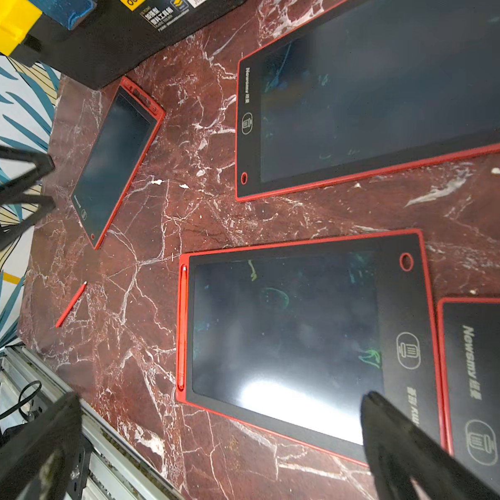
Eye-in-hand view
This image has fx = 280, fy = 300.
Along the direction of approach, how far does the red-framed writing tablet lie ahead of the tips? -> Something like 15.1 inches.
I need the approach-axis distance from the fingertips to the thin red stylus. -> Approximately 12.4 inches.
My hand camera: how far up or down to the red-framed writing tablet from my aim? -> It's 0.2 inches up.
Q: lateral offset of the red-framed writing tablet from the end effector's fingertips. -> It comes to 6.6 inches to the left.
